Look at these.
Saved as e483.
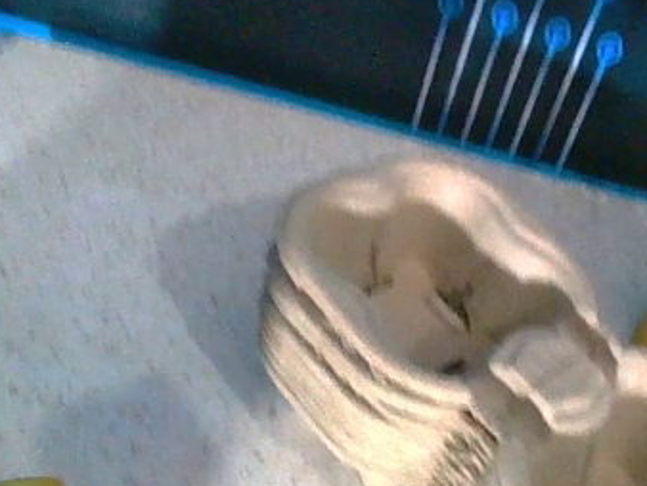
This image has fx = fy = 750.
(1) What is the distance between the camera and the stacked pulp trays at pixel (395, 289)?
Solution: The depth is 11.8 inches.
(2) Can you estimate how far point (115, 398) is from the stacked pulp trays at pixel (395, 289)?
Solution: Around 4.7 inches.
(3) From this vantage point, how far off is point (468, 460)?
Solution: About 8.9 inches from the camera.
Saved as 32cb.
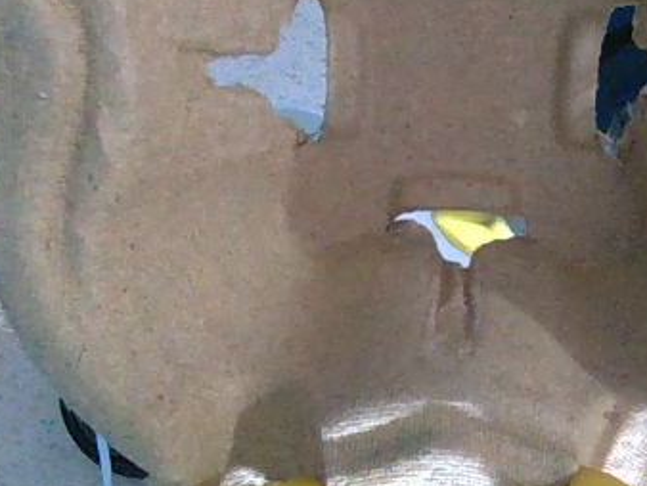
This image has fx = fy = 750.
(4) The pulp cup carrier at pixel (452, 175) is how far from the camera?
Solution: 4.6 inches from the camera.
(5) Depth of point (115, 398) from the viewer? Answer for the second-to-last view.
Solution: The camera is 12.1 inches from point (115, 398).
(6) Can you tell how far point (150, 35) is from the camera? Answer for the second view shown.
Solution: Somewhere near 3.5 inches.
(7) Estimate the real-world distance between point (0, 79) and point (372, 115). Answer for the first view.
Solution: I get 9.2 inches.
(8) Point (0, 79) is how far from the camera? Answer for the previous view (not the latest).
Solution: 18.4 inches from the camera.
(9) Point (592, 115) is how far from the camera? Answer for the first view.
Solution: Its depth is about 19.9 inches.
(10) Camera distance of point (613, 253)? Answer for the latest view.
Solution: Around 4.1 inches.
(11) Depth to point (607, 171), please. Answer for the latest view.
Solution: It's about 4.2 inches away.
